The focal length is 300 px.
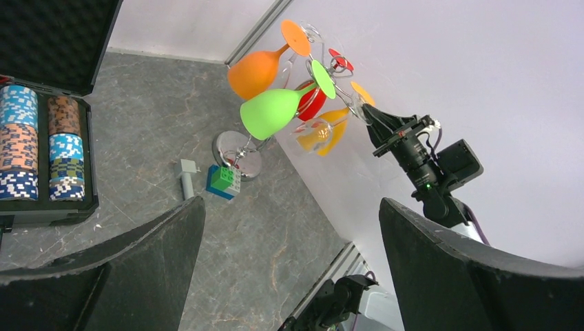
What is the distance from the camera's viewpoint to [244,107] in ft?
1.885

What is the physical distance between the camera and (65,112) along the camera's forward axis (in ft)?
1.477

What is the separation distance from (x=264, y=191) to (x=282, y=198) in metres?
0.065

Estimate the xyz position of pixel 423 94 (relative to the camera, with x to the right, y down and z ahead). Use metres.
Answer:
(0.330, -0.186, 0.770)

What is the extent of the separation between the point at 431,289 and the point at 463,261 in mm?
22

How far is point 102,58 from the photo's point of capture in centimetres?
48.2

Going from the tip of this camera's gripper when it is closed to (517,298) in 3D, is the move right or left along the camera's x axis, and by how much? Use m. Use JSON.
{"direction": "right", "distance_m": 0.045}

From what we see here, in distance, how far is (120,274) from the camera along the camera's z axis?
2.99 inches

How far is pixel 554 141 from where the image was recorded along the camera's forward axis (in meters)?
0.659

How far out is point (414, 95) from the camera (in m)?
0.782

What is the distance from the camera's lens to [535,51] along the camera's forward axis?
0.643 metres

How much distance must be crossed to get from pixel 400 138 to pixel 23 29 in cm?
60.2

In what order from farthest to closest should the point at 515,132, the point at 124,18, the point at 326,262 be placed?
the point at 326,262 > the point at 515,132 > the point at 124,18

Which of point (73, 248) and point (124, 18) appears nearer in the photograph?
point (73, 248)

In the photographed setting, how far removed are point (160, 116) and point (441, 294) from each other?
27.30 inches

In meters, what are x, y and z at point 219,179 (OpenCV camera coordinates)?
(-0.163, 0.028, 0.629)

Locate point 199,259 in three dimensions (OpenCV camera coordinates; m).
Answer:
(-0.182, 0.174, 0.554)

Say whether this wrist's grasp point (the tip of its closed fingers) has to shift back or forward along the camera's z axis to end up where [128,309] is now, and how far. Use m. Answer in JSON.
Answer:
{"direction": "back", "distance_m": 0.070}

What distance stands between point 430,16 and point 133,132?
2.415ft

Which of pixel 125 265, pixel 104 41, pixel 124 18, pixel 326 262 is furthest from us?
pixel 326 262

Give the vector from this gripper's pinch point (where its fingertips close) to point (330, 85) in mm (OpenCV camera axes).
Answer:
(63, -165, 390)

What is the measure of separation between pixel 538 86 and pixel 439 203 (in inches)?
15.37

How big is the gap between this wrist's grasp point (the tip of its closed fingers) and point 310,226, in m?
0.721

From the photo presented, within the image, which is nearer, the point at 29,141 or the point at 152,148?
the point at 29,141

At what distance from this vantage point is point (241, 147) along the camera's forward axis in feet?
2.588

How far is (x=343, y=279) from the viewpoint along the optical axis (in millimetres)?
639

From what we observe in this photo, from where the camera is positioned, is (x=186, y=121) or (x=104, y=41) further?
(x=186, y=121)
